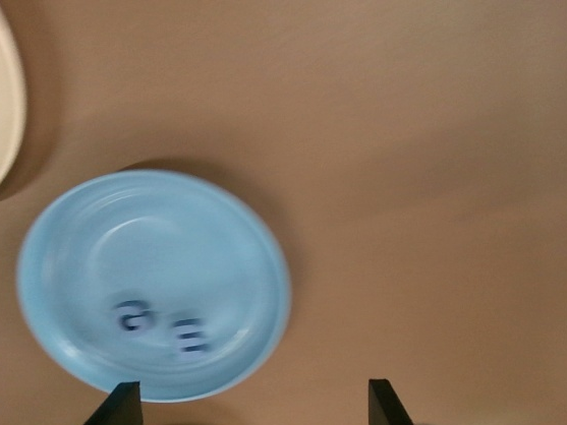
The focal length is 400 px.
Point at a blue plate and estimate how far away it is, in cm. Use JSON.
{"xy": [153, 284], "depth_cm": 31.5}
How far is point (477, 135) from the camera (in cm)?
29.2
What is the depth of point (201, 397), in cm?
33.4
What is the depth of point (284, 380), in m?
0.368
